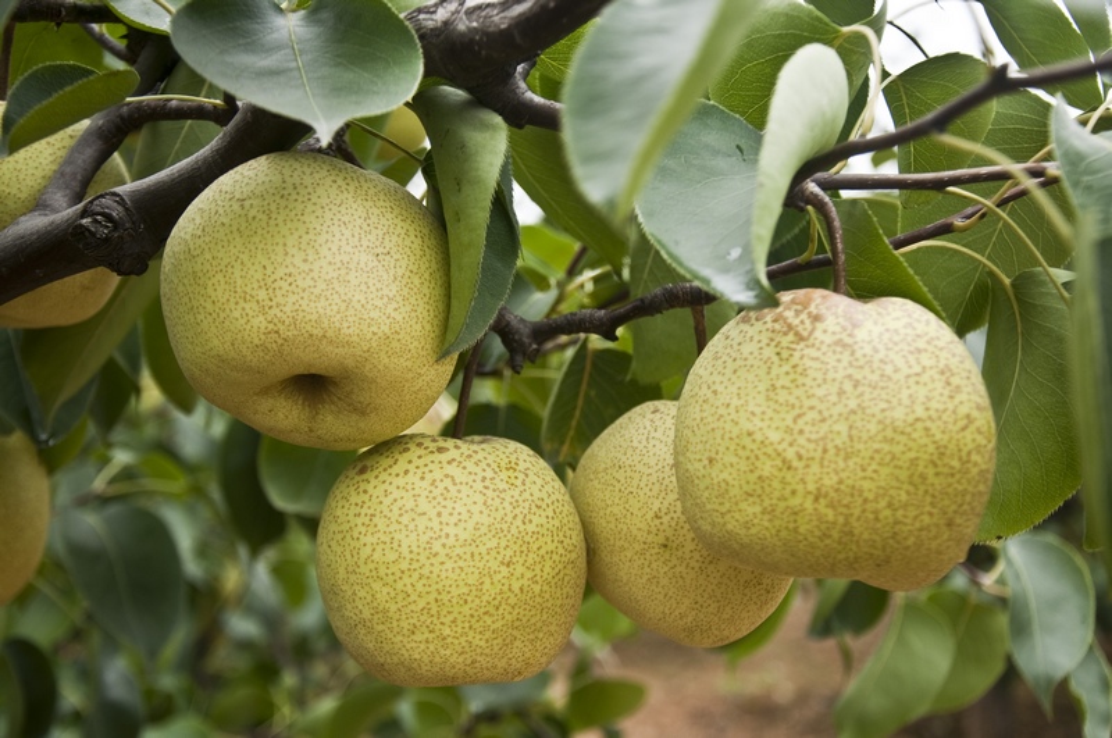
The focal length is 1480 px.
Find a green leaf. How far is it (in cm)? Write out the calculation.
Position in the image: (1027, 406)
Edge pixels: (1025, 528), (1030, 270)
Size in the image = √((1030 - 1025)² + (528 - 270)²) = 258 px
Physical size ≈ 7.6 cm
Distance = focal length × physical size / size in the image = 1480 × 7.6 / 258 = 43.6 cm
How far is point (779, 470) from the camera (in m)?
0.36
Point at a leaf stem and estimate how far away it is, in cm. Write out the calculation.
Position in the image: (1016, 232)
Edge pixels: (961, 188), (1069, 302)
Size in the image = √((1069 - 961)² + (302 - 188)²) = 157 px
Physical size ≈ 4.2 cm
Distance = focal length × physical size / size in the image = 1480 × 4.2 / 157 = 39.6 cm
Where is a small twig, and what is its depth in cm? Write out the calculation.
Position in the image: (911, 235)
Edge pixels: (769, 277), (1055, 182)
Size in the image = √((1055 - 769)² + (277 - 182)²) = 301 px
Physical size ≈ 8.9 cm
Distance = focal length × physical size / size in the image = 1480 × 8.9 / 301 = 43.8 cm
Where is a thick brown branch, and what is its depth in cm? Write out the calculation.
Position in the image: (588, 320)
Edge pixels: (502, 342), (713, 295)
Size in the image = √((713 - 502)² + (342 - 295)²) = 216 px
Physical size ≈ 6.9 cm
Distance = focal length × physical size / size in the image = 1480 × 6.9 / 216 = 47.3 cm
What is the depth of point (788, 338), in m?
0.38
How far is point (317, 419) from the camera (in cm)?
43.2
